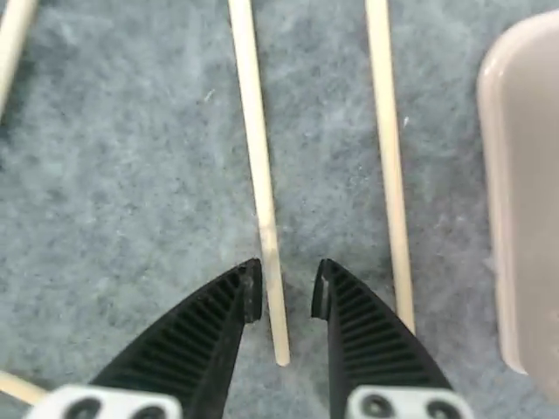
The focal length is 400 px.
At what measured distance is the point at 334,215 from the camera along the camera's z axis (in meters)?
0.154

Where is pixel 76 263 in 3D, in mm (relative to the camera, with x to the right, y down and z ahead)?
(-72, 20, 145)

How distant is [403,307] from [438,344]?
37mm

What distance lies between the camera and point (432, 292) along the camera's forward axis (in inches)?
6.98

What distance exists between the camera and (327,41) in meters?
0.130

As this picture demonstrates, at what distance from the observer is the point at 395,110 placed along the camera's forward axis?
0.468 feet

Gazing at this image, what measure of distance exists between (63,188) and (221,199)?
0.174ft

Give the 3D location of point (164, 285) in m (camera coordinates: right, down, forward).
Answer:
(-0.043, 0.030, 0.154)

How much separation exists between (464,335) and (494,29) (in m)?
0.134

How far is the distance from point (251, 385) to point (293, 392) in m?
0.020

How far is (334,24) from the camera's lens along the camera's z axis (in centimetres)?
12.8

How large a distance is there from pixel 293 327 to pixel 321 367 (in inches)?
1.03

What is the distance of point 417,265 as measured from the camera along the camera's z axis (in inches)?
6.72

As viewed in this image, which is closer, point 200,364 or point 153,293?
point 200,364

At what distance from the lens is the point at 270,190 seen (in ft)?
0.476

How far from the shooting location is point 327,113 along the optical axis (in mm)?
140

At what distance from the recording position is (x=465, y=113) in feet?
0.491

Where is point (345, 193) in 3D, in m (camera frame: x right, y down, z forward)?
(0.027, -0.006, 0.152)

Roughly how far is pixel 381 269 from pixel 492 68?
86 millimetres

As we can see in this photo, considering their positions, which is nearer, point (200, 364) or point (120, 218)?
point (200, 364)
